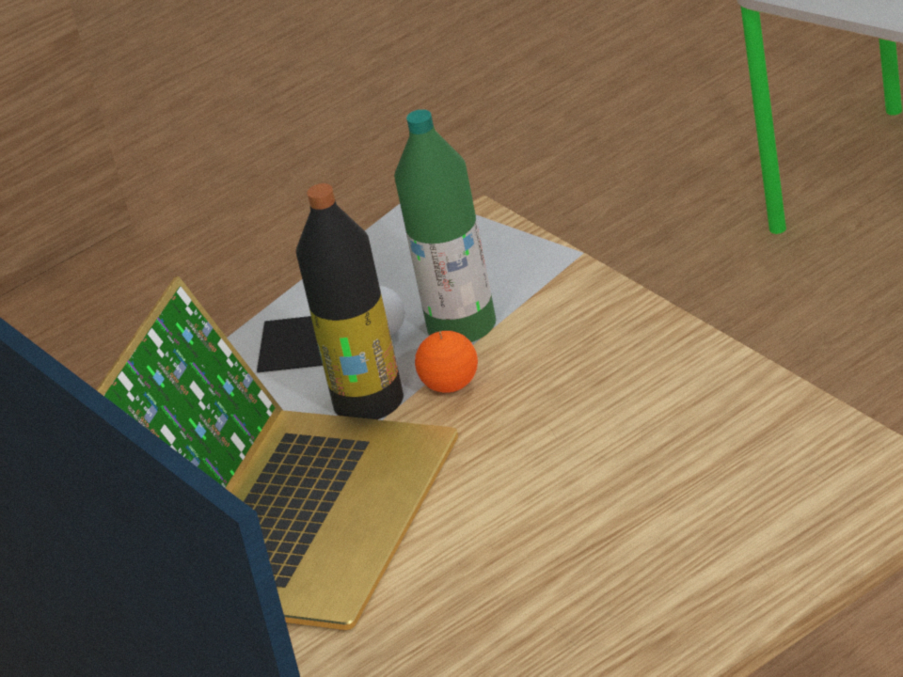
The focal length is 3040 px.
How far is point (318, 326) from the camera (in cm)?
362.1
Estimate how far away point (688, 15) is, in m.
5.59
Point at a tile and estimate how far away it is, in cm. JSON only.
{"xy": [288, 345], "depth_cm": 383.4}
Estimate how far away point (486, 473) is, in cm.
356.8
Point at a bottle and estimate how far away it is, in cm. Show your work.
Position in the image: (443, 233)
Endpoints: (406, 233), (476, 219)
Size in the image = sqrt((476 - 406)**2 + (233 - 219)**2) = 71 px
Actual size ~ 8.7 cm
Depth = focal length * actual size / size in the image = 3040 * 8.7 / 71 = 372.5 cm
